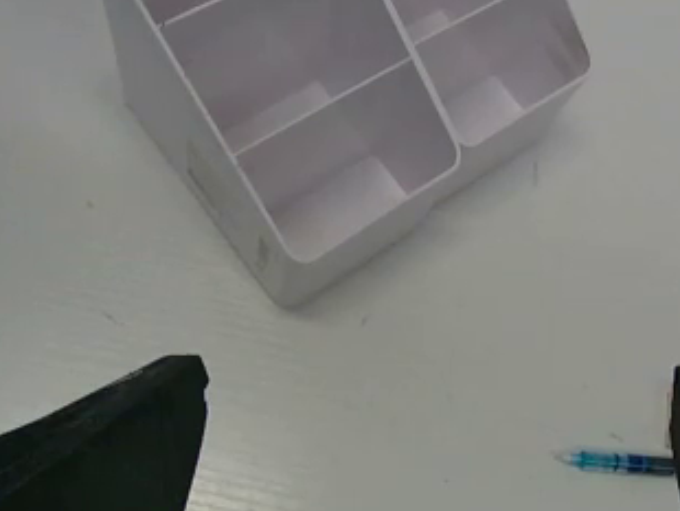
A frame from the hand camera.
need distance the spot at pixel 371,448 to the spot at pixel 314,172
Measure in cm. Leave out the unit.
13.2
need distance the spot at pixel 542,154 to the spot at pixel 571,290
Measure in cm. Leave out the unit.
8.1
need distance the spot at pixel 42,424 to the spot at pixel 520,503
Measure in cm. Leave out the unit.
33.1
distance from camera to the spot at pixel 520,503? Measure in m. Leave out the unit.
0.405
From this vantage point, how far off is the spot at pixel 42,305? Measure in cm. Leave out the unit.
40.6
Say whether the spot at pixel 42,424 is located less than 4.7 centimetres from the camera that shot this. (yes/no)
No
